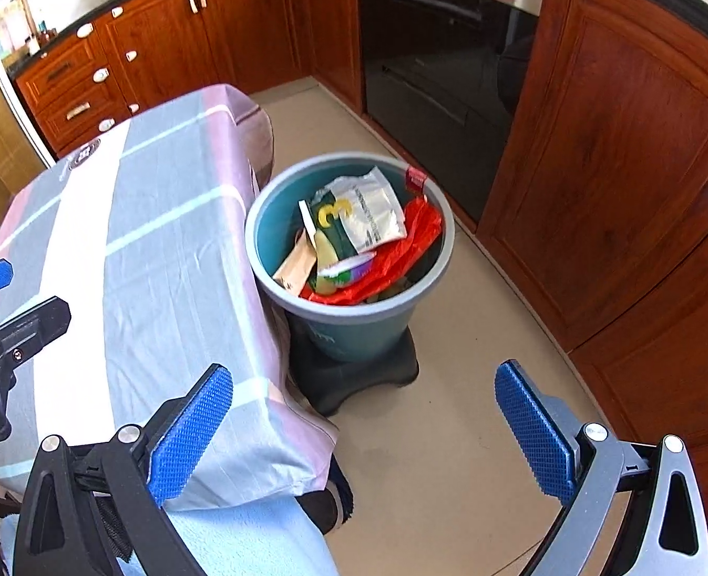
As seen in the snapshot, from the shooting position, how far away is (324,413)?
61.5cm

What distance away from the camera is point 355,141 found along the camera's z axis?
3.598ft

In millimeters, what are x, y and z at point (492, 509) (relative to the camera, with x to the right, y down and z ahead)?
(290, 480, 527)

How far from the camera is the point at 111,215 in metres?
0.315

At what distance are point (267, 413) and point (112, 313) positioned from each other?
0.188 metres

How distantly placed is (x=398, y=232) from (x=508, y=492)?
1.993ft

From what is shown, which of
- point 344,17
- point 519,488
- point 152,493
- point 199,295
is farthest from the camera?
point 344,17

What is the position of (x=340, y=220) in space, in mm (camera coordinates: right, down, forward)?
(-18, -86, 406)

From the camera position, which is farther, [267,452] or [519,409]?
[267,452]

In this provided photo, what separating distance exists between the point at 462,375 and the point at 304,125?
108.1 centimetres

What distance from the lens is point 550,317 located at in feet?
2.008

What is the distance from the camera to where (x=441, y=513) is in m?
0.539

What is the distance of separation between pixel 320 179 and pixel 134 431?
399 millimetres

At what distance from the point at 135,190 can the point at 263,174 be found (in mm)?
414

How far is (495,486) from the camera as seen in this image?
0.552 metres

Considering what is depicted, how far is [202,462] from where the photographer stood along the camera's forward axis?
18.4cm

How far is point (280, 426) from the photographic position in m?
0.208

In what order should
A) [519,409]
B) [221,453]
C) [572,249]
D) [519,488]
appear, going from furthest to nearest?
[519,488] > [572,249] > [221,453] > [519,409]

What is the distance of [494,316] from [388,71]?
717mm

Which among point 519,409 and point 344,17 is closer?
point 519,409

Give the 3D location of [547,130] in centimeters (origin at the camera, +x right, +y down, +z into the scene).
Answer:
(31.0, -25.2, 40.6)

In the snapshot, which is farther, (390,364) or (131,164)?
(390,364)

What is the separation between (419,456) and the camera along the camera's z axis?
0.605 metres
